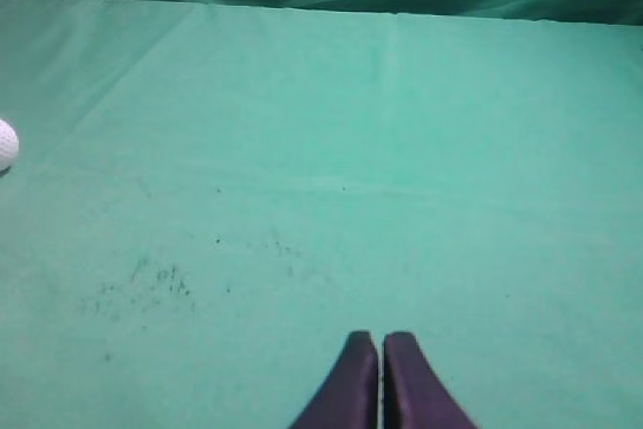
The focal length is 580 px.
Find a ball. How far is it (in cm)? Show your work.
Position in the image: (8, 140)
Opposite edges: (9, 125), (9, 167)
Apparent size = 167 - 125 = 42 px
True size: about 2.9 cm
Depth = focal length * true size / apparent size = 580 * 2.9 / 42 = 40.0 cm
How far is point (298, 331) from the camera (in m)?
0.303
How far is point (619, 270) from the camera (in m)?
0.342
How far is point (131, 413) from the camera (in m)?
0.265
